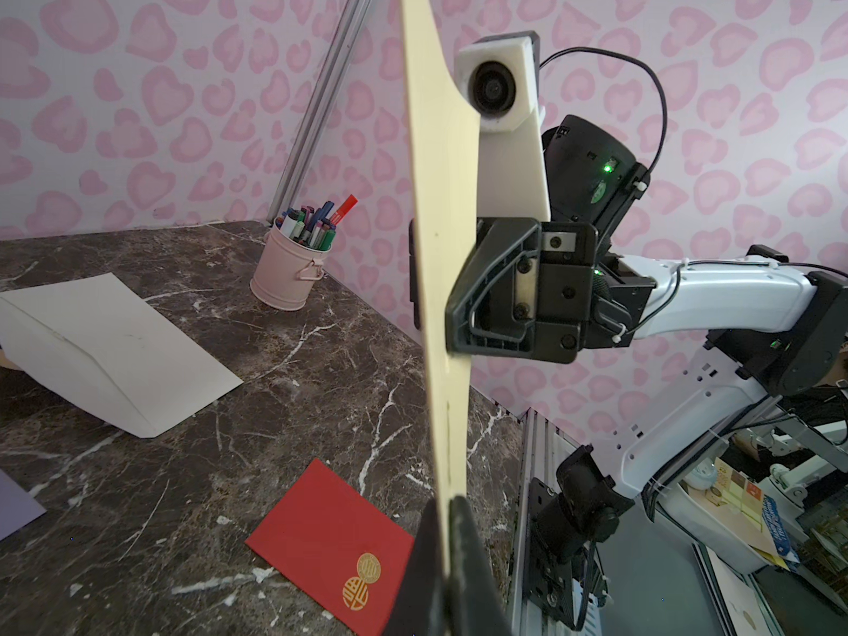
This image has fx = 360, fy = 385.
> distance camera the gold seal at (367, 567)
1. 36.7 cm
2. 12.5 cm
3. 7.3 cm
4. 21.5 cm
1
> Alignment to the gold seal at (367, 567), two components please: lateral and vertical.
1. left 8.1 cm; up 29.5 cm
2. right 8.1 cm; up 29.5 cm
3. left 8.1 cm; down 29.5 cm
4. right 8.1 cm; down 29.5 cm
3
